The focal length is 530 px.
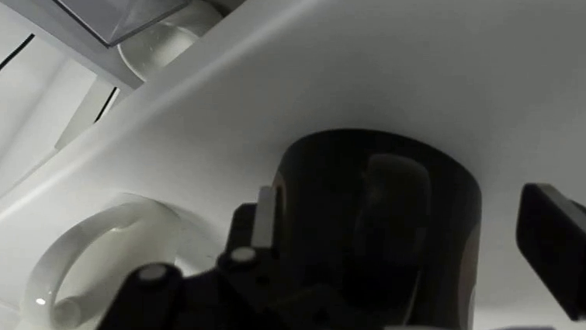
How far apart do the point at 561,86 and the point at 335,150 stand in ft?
0.26

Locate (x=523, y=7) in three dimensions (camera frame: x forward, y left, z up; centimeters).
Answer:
(13.3, -5.9, 4.0)

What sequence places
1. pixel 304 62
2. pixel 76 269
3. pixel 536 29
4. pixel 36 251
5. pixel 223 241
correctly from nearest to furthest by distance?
1. pixel 536 29
2. pixel 304 62
3. pixel 76 269
4. pixel 223 241
5. pixel 36 251

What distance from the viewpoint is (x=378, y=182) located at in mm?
151

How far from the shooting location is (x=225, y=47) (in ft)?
0.62

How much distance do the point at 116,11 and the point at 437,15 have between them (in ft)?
0.96

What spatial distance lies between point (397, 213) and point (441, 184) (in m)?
0.05

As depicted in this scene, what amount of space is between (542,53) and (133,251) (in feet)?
0.75

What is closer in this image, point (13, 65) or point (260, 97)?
point (260, 97)

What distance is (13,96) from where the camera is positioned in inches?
38.93

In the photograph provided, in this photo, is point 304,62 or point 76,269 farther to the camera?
point 76,269

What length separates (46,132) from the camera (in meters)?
0.96

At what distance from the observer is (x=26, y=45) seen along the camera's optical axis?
0.95 metres

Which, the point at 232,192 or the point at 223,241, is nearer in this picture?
the point at 232,192

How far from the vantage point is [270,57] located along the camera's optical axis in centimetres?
17.7

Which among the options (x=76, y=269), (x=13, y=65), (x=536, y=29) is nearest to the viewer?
(x=536, y=29)

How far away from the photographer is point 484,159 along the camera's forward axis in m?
0.19

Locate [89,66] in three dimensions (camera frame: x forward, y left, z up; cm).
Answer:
(45.9, 17.6, 8.6)

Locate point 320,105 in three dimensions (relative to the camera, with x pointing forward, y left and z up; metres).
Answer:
(0.192, -0.010, 0.022)

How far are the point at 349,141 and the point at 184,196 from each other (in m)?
0.14

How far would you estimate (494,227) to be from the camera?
232mm

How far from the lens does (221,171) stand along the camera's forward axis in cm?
26.0

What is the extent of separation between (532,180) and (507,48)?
0.07 m
